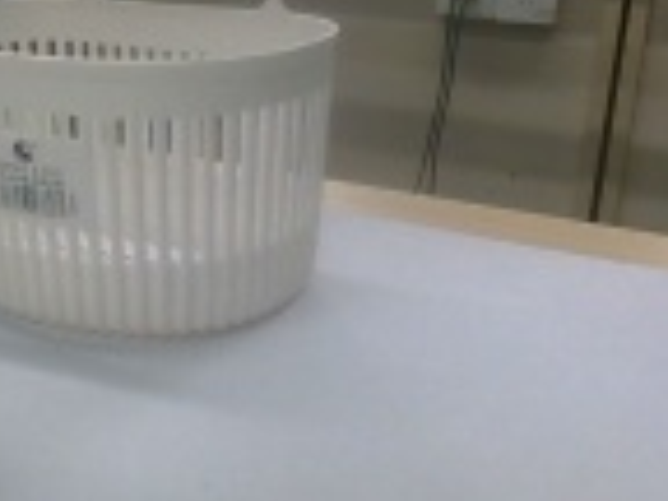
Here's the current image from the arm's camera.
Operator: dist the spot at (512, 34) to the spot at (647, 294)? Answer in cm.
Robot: 116.2 cm.
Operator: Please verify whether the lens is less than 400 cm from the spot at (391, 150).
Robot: Yes.
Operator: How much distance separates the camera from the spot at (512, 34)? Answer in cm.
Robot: 150.9 cm.
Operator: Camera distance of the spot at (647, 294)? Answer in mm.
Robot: 402 mm.
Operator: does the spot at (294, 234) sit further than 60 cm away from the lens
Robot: No.
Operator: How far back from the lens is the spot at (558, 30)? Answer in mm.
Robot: 1487 mm.
